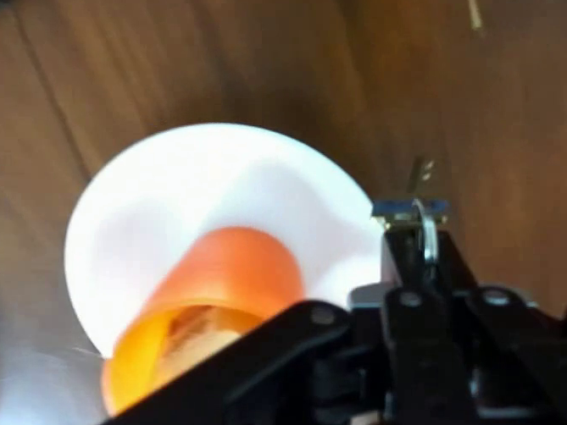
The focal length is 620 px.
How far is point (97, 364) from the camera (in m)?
0.32
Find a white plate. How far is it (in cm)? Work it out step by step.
Location: (206, 177)
Edge pixels: (65, 259), (364, 194)
Size in the image = √((364 − 65)² + (259 − 194)²) = 306 px
True size ≈ 12.4 cm
Depth = focal length × true size ÷ size in the image = 620 × 12.4 ÷ 306 = 25.1 cm
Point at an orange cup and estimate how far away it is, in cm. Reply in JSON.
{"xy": [232, 283], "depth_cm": 21.6}
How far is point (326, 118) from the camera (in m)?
0.27
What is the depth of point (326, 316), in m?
0.12
